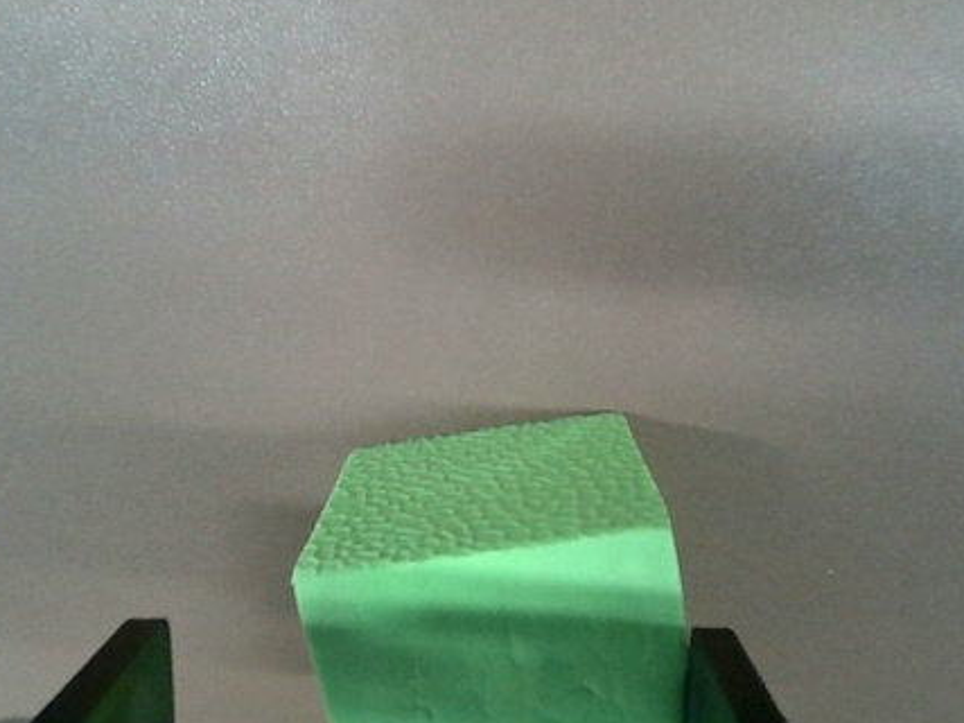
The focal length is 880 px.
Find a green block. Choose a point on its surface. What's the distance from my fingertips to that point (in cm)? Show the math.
Where the fingertips would meet: at (430, 670), depth ≈ 16.4 cm
Green block: at (486, 579), depth ≈ 13.9 cm
Forward = object depth - fingertip depth = 13.9 - 16.4 = -2.5 cm
Right of the fingertips ≈ 1.0 cm
Down from the fingertips ≈ -2.4 cm
Total distance = √(forward² + right² + down²) = √((-2.5)² + 1.0² + (-2.4)²) = 3.6 cm
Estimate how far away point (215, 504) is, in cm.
20.2
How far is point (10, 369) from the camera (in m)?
0.195
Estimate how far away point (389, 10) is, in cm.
17.5
